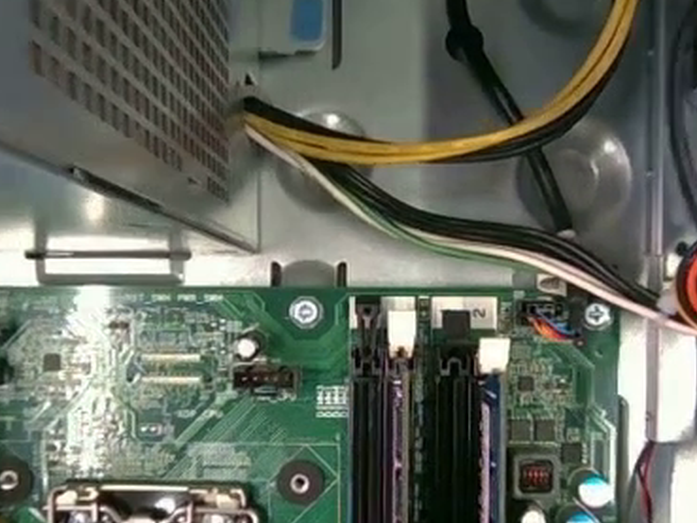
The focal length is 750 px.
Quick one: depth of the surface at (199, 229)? approx. 14.0cm
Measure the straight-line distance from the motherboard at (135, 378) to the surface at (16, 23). approx. 13.5cm
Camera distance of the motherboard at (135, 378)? approx. 18.8cm
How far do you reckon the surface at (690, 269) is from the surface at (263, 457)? approx. 10.9cm
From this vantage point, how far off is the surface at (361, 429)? approx. 16.8cm
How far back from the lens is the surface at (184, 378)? approx. 18.8cm
